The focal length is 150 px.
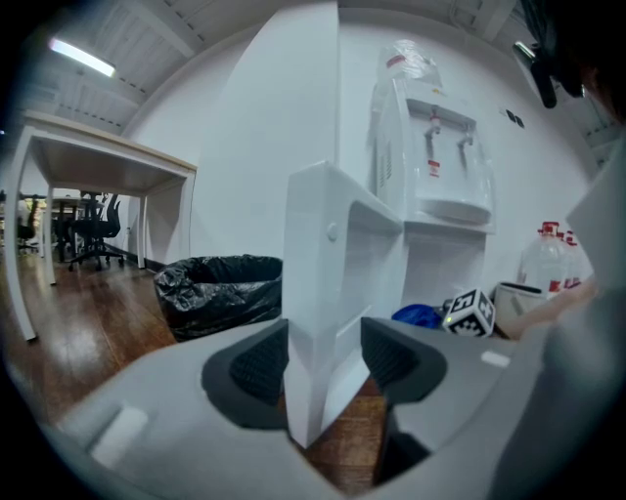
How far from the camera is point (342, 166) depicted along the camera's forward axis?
536 millimetres

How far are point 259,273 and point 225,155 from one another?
432 mm

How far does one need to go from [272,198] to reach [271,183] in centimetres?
4.7

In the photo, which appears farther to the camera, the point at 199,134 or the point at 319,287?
the point at 199,134

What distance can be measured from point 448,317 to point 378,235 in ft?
0.707

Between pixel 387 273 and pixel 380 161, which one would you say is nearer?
pixel 387 273

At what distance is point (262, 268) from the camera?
0.351 m

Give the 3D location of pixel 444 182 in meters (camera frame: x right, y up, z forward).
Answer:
(0.318, 0.168, 0.281)

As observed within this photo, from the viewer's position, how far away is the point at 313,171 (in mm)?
86

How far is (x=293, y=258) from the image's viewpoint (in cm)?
9.5

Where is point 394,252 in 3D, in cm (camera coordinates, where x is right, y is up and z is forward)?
(14.0, -0.6, 24.7)

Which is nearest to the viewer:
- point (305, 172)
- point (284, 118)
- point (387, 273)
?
point (305, 172)

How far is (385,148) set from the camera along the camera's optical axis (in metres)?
0.381

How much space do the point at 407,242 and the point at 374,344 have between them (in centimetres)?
28.0

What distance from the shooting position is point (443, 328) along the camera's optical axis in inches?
7.79

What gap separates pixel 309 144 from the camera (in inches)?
14.37

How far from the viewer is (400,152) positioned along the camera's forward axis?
11.17 inches
